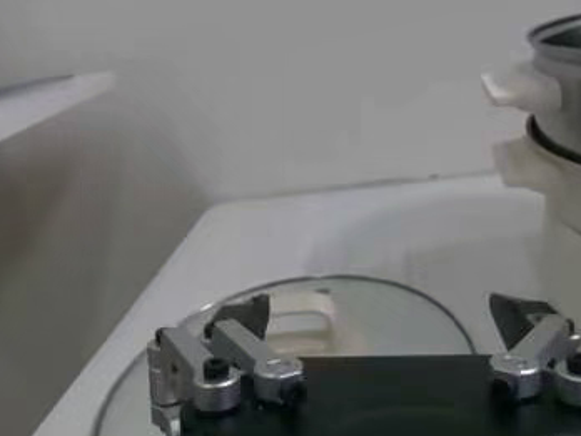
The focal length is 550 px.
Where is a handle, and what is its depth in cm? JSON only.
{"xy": [520, 87], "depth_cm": 37.0}
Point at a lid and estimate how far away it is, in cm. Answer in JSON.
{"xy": [374, 309], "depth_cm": 48.3}
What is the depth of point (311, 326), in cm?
40.1
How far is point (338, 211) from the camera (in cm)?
69.8
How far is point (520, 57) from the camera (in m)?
0.692
